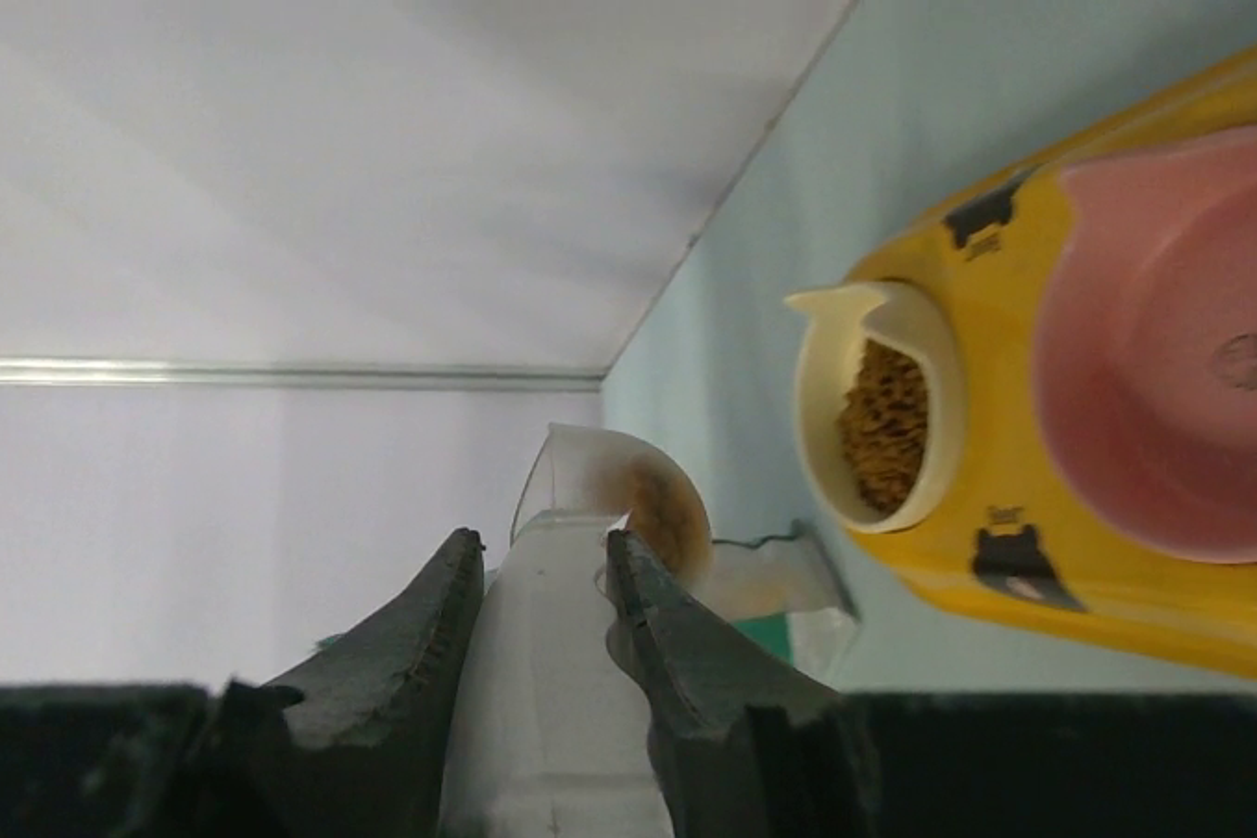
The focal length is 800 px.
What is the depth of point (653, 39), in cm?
56.2
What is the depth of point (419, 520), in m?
1.099
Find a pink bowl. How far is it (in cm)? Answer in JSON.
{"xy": [1181, 314], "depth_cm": 26.8}
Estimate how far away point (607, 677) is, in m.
0.098
